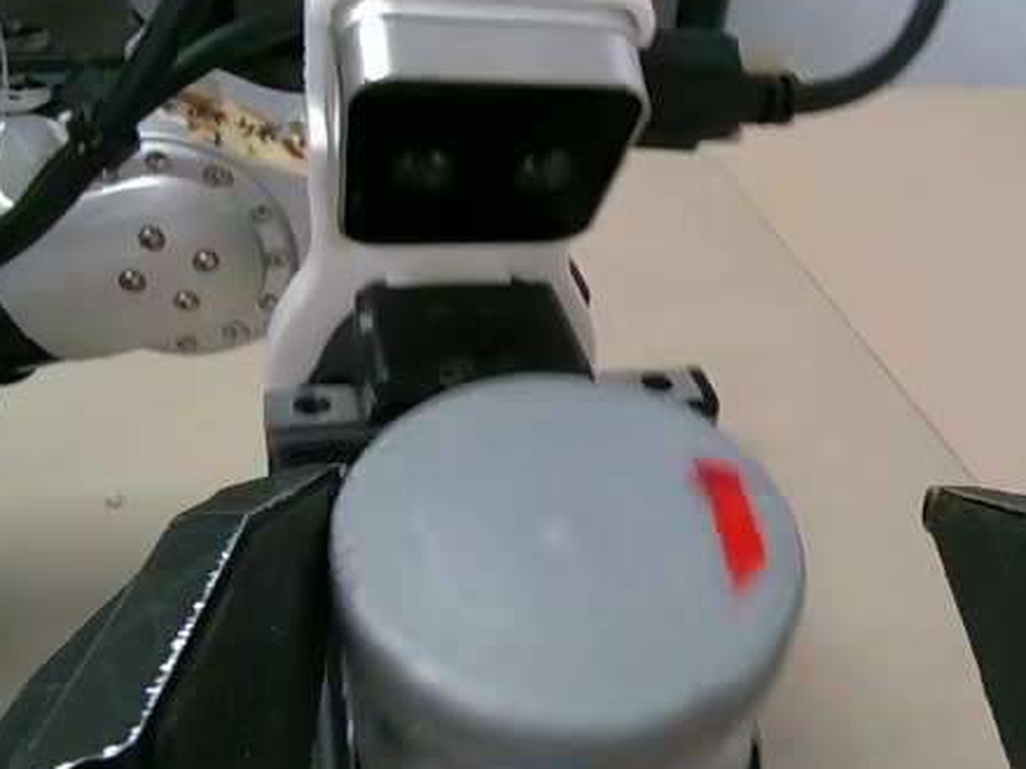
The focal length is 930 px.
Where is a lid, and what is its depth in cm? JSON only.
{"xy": [555, 559], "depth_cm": 9.0}
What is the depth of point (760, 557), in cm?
9.3
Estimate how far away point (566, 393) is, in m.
0.108
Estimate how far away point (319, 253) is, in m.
0.158
